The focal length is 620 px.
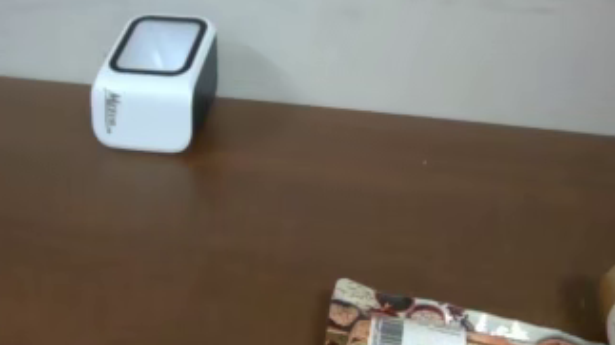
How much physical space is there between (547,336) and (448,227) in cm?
13.5

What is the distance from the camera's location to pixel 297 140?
57.1 cm

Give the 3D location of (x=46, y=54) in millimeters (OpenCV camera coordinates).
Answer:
(-285, -129, 673)

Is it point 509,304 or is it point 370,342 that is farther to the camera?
point 509,304

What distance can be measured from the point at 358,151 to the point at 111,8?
299 millimetres

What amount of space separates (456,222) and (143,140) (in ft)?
0.884

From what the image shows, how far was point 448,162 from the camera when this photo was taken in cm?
53.6

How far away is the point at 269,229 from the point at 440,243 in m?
0.120

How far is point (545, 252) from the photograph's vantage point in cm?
42.4

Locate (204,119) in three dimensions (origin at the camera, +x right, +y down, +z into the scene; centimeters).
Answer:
(-9.8, -5.1, 58.9)

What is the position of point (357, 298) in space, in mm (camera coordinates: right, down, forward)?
(27, 69, 342)

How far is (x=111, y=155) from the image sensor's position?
21.06 inches

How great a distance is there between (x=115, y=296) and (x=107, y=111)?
0.681 feet

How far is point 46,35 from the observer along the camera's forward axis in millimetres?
662

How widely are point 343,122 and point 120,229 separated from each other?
0.830 ft

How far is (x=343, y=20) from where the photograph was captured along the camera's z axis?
1.939 ft

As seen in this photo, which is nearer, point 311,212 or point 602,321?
point 602,321

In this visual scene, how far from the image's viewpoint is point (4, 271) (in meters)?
0.391

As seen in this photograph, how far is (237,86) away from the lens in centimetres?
64.6

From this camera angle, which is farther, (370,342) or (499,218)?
(499,218)

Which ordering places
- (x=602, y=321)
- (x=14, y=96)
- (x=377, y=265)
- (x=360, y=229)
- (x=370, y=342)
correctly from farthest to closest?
(x=14, y=96) → (x=360, y=229) → (x=377, y=265) → (x=602, y=321) → (x=370, y=342)

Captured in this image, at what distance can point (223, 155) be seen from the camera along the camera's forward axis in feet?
1.772

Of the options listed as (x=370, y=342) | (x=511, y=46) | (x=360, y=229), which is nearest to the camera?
(x=370, y=342)
